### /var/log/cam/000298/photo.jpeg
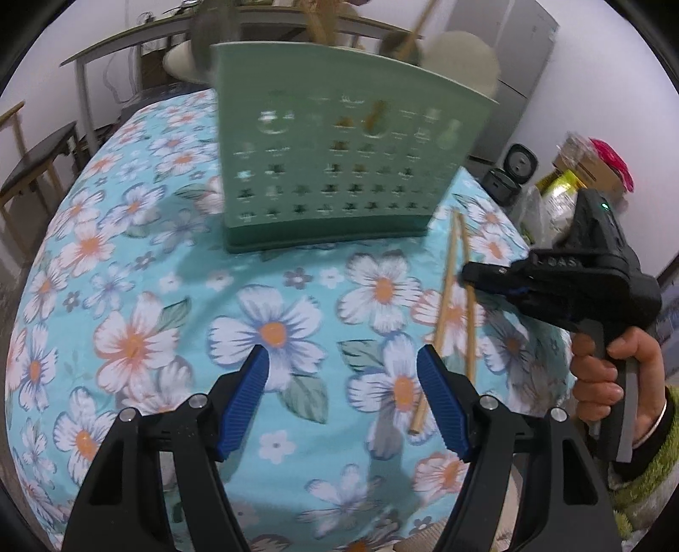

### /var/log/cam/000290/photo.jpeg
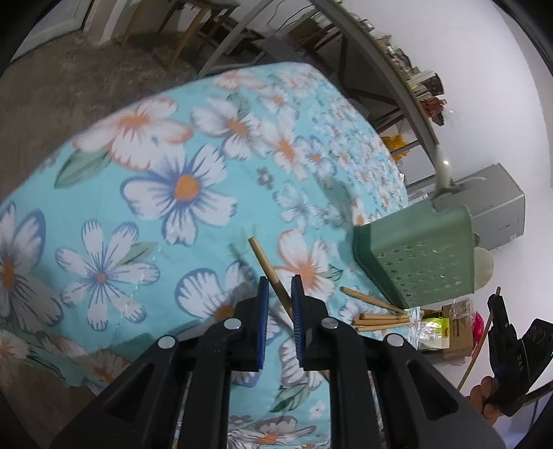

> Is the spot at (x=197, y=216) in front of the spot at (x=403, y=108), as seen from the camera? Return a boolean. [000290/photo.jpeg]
true
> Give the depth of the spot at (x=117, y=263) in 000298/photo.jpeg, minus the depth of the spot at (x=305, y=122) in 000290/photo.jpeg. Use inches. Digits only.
-3.9
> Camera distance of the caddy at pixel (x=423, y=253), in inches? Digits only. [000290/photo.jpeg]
7.6
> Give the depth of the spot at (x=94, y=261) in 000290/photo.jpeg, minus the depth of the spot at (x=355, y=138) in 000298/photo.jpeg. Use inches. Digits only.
-2.7
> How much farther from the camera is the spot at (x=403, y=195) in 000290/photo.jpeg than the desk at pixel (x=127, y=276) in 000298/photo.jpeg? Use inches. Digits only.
16.2
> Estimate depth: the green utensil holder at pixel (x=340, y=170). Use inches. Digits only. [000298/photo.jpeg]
6.0
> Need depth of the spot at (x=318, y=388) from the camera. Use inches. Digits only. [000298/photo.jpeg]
5.2
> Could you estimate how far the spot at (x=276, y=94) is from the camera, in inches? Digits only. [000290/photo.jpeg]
8.3
